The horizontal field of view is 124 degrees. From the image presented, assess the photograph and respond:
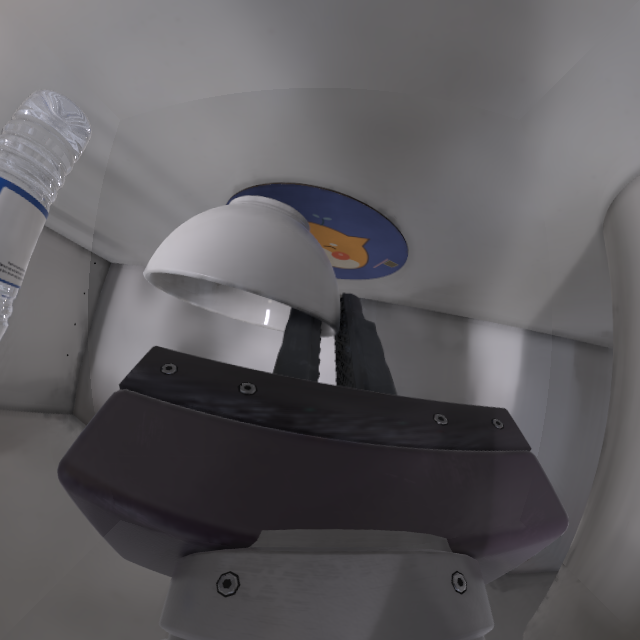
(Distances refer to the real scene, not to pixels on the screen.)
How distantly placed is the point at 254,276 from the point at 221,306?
109 millimetres

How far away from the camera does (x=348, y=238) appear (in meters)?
0.222

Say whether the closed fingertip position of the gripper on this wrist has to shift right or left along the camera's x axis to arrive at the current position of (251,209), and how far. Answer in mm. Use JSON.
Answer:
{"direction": "left", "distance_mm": 38}

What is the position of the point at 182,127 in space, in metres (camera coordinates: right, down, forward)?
(-0.077, -0.108, 0.129)

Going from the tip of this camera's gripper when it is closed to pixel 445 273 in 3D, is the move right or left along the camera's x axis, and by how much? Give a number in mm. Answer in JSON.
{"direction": "right", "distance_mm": 104}

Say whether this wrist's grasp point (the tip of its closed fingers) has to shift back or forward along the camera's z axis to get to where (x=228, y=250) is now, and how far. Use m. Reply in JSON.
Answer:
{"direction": "back", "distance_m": 0.075}

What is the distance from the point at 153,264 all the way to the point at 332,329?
0.094 m

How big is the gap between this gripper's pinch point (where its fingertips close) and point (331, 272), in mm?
43

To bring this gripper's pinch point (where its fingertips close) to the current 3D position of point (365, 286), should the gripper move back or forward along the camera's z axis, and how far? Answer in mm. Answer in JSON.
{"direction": "forward", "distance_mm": 141}

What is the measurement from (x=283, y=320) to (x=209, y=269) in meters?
0.108

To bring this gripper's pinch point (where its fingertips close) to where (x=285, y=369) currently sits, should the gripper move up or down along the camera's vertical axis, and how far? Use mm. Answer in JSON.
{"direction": "down", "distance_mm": 24}

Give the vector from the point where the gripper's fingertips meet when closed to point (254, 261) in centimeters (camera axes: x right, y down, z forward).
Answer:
(-3.1, -1.5, -7.3)

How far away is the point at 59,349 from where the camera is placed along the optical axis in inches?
16.12

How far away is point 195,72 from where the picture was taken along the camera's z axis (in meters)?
0.091

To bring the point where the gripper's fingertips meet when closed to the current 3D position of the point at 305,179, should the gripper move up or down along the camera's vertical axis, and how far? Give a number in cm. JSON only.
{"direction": "up", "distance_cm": 7.6}

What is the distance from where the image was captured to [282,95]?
4.05 inches

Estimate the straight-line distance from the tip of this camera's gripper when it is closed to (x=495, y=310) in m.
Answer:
0.214

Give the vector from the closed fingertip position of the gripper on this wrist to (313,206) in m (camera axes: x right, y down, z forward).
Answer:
(-0.010, -0.068, 0.003)

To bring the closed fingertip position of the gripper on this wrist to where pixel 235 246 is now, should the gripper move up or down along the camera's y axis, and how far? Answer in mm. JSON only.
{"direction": "up", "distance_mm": 21}

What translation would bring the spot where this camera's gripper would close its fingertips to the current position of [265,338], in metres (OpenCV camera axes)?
(-0.078, 0.033, 0.203)
